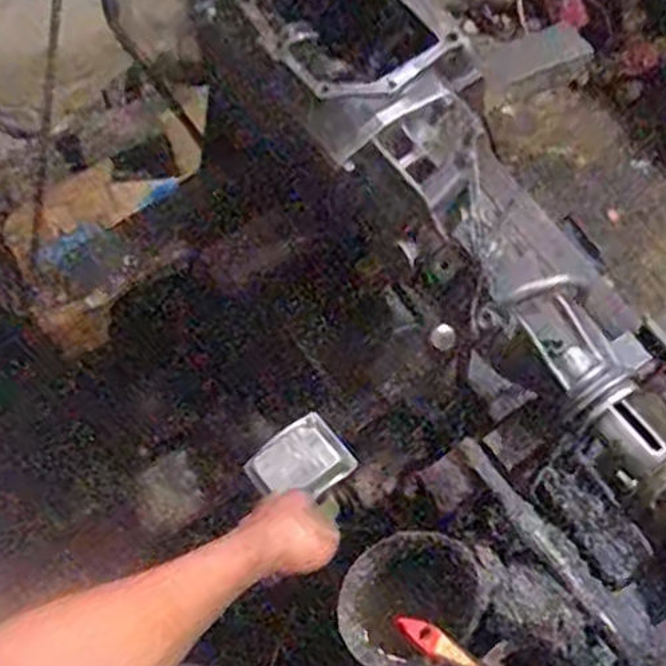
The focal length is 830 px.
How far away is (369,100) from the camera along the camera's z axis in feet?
2.459

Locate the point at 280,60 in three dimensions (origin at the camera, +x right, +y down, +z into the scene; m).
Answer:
(-0.045, -0.250, 0.833)

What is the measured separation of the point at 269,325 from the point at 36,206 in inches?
36.25

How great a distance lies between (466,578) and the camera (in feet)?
2.208

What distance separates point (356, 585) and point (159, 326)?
42.6cm

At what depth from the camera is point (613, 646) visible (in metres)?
0.608

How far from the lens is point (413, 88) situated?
75.5 centimetres

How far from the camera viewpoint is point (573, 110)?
1742mm

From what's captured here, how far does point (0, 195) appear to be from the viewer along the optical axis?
1732 millimetres

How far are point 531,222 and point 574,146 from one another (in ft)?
2.819

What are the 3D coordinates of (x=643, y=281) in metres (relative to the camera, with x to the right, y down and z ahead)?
(0.583, -0.094, 1.521)

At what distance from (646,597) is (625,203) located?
1.156 metres

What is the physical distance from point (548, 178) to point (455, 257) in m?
1.026

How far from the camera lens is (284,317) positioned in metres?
0.963

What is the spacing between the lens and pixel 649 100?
1.710 meters

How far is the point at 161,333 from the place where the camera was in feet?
3.253

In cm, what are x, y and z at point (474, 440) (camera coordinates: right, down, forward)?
(12.5, 9.6, 71.3)

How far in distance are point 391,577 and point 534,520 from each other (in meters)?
0.132
